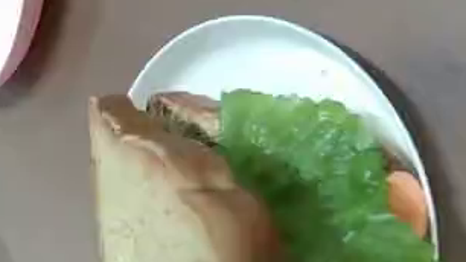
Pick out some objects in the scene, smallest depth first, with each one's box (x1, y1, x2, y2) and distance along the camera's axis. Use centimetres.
- orange carrot slice: [387, 171, 428, 238], 20.6 cm
- white plate: [129, 15, 440, 254], 25.7 cm

